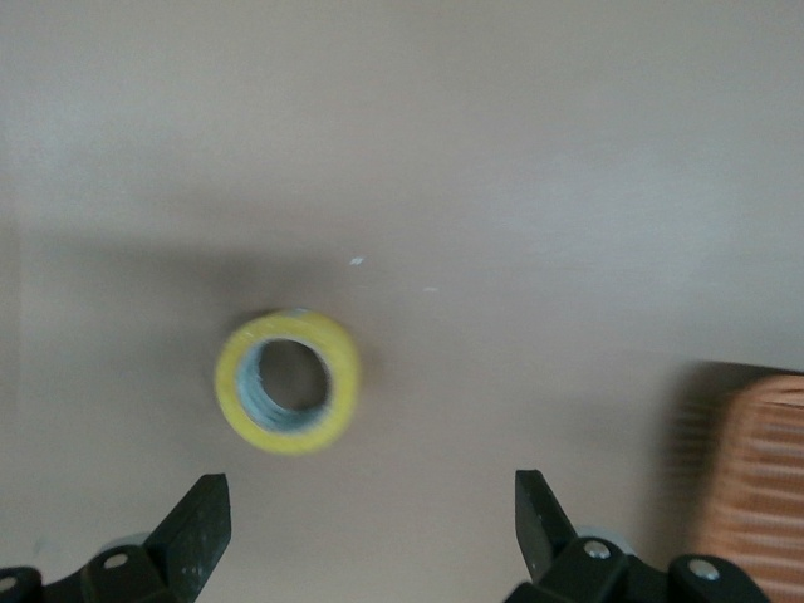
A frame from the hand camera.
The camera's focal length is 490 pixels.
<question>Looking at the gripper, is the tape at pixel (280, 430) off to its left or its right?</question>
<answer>Looks like left.</answer>
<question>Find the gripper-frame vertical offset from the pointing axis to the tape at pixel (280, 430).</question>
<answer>The gripper should go 6.8 cm down.</answer>
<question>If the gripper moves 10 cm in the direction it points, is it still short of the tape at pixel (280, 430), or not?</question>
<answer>Yes</answer>
